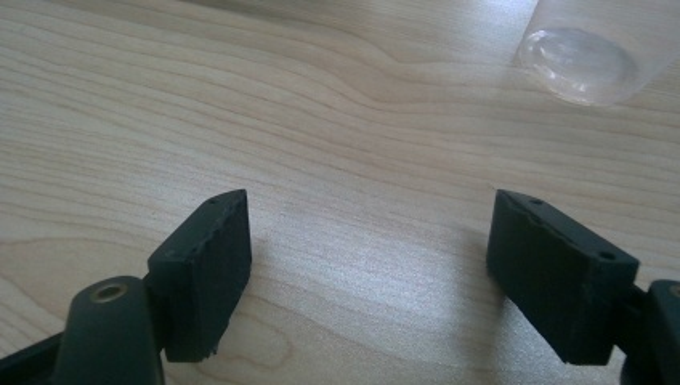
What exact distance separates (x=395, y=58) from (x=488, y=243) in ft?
0.288

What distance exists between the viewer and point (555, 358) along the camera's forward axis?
0.092 m

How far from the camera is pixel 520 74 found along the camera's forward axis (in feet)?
0.472

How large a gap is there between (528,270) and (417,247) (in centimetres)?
3.6

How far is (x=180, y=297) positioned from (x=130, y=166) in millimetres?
81

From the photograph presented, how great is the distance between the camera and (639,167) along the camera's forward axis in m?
0.121

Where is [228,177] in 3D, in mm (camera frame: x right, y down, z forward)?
(-38, -5, 120)

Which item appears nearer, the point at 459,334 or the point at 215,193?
the point at 459,334

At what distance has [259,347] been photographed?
0.094m

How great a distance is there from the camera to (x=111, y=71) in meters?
0.146

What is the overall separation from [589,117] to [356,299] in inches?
4.45

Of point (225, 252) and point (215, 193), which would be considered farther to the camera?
point (215, 193)

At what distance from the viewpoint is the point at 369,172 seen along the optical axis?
0.121 metres

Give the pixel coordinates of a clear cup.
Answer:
(581, 61)

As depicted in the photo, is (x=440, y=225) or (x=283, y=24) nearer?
(x=440, y=225)

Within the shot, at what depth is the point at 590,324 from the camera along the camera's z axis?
2.47 inches

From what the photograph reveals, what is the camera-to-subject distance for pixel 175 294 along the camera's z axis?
62 millimetres

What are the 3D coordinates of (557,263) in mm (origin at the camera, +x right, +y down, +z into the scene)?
(43, 14, 68)
